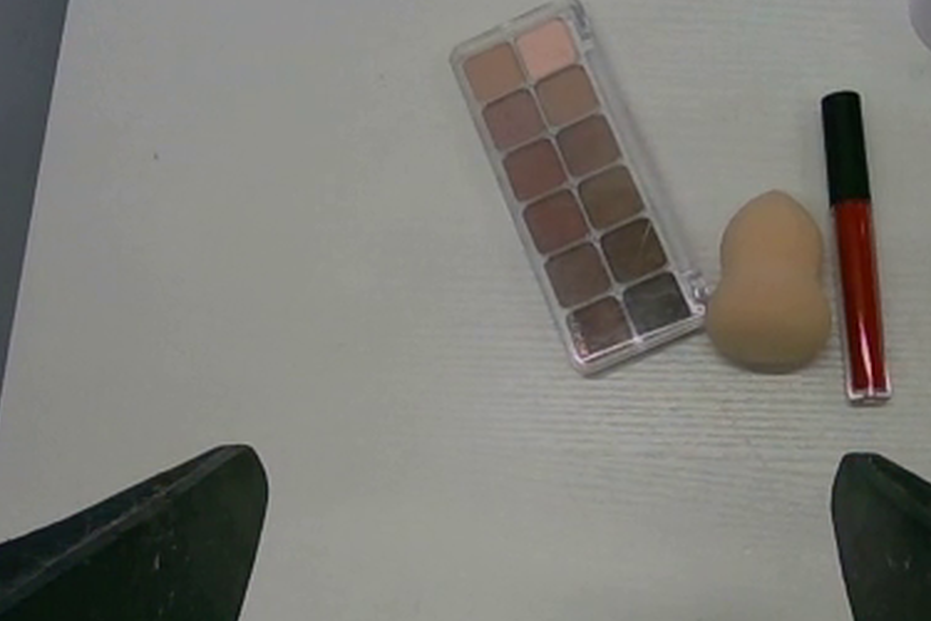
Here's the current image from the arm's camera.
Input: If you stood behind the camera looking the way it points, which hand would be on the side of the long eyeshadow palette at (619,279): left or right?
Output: right
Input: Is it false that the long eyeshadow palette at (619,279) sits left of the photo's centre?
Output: yes
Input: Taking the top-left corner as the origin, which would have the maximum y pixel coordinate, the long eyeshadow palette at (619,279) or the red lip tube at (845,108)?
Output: the long eyeshadow palette
